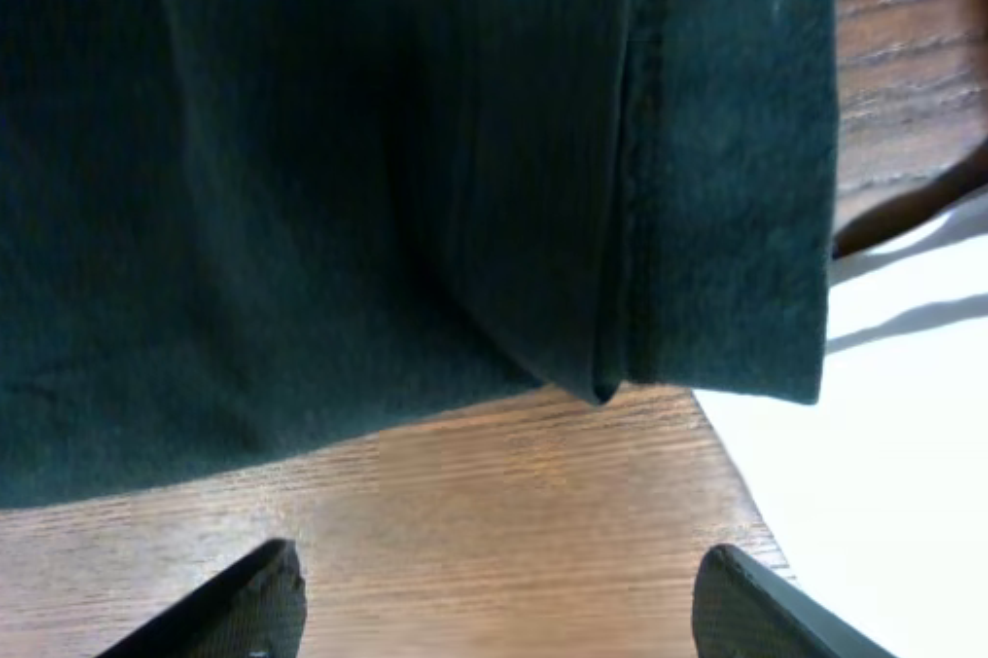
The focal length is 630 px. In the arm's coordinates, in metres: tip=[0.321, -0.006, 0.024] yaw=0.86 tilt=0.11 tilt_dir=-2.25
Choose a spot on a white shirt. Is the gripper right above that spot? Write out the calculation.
White shirt: pixel (971, 444)
Where the gripper would land: (517, 445)
Offset right in the picture ≈ 0.073 m
Offset up in the picture ≈ 0.015 m
Picture right, in the arm's axes = (cos(yaw), sin(yaw)) = (cos(0.86), sin(0.86)) = (0.652, 0.758)
Picture up, in the arm's axes = (-sin(yaw), cos(yaw)) = (-0.758, 0.652)
Move = offset right × picture right + offset up × picture up = 0.073 × (0.652, 0.758) + 0.015 × (-0.758, 0.652) = (0.036, 0.065) m
Target = tip + move = (0.321, -0.006) + (0.036, 0.065) = (0.357, 0.059) m
Distance to move = √(0.036² + 0.065²) = 0.074 m
Lined up (within 0.02 m)? 0.074 ≥ 0.02, so no
